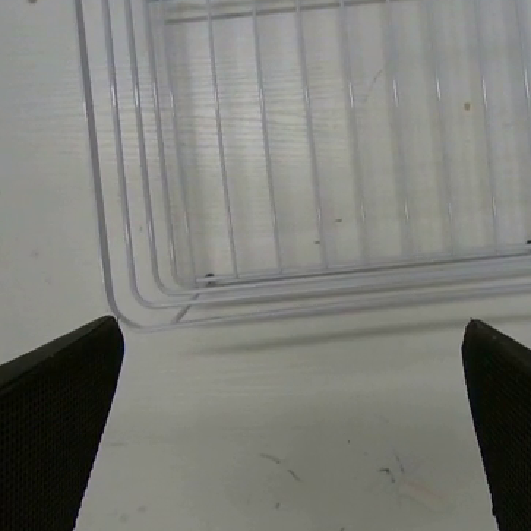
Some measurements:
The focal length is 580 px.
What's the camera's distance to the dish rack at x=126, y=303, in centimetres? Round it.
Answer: About 42 centimeters.
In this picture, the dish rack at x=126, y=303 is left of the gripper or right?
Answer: That's left.
